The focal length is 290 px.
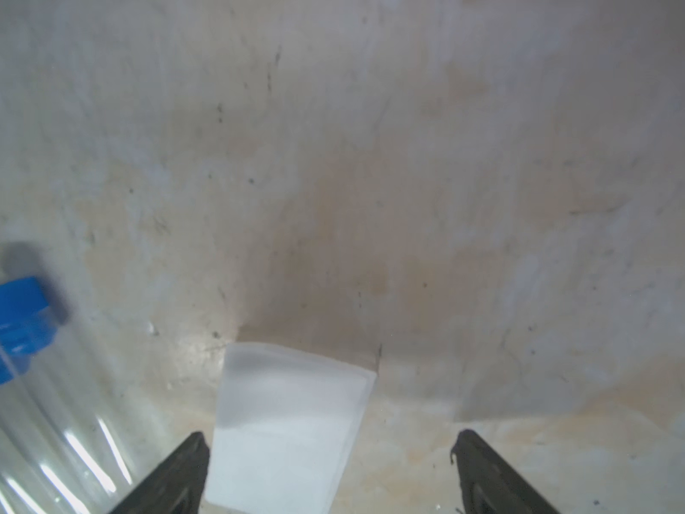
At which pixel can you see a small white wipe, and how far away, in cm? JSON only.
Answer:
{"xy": [288, 413], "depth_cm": 10.2}

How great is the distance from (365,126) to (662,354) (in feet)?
0.378

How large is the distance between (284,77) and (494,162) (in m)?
0.059

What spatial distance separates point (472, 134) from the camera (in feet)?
0.257

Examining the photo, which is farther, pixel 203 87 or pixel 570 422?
pixel 570 422

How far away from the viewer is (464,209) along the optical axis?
0.083 metres

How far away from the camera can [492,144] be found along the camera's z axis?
0.259ft

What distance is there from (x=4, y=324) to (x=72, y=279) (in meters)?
0.019

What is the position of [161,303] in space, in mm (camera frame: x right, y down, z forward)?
(-59, 14, 91)

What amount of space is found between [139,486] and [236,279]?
5.4 cm

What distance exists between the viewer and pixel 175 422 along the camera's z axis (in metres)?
0.103

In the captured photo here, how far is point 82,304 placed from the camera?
92mm

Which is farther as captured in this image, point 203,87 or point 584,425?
point 584,425

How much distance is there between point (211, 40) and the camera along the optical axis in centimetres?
7.3

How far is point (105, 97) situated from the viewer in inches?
3.02

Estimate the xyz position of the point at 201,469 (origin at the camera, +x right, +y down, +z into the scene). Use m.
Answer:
(-0.043, 0.060, 0.083)

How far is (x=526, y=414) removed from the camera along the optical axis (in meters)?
0.100
